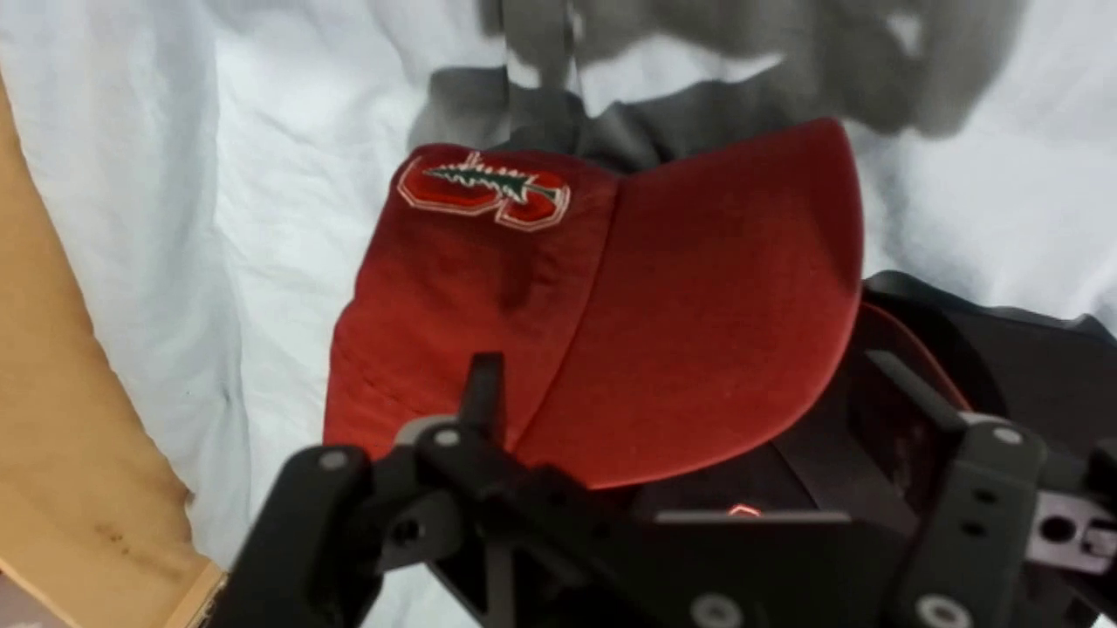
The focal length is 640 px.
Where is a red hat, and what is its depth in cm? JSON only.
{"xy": [657, 284], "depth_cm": 18.5}
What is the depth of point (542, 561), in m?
0.085
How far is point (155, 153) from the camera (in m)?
0.320
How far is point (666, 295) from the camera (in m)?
0.183
